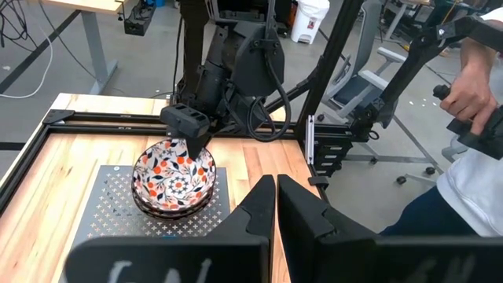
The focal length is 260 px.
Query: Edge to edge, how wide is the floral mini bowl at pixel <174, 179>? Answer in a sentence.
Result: I'd put it at 12.6 centimetres.
